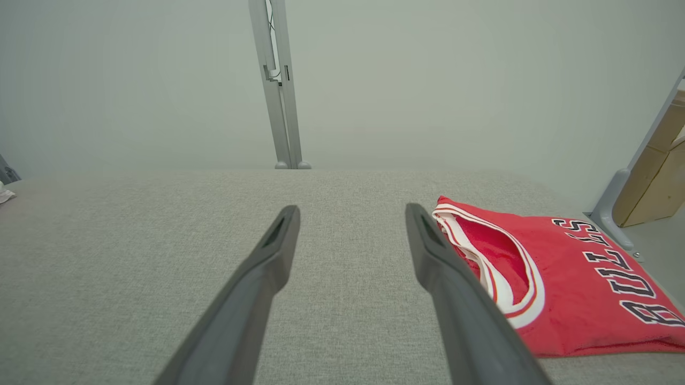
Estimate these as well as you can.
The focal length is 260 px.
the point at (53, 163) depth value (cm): 83.7
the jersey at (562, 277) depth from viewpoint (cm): 24.2
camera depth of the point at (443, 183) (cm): 43.1
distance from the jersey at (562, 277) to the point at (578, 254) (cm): 4.3
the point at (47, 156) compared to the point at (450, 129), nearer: point at (450, 129)
